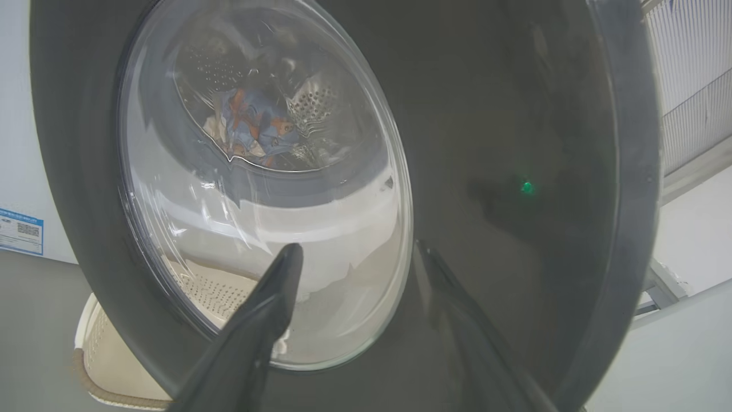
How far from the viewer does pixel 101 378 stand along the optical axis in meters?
0.339
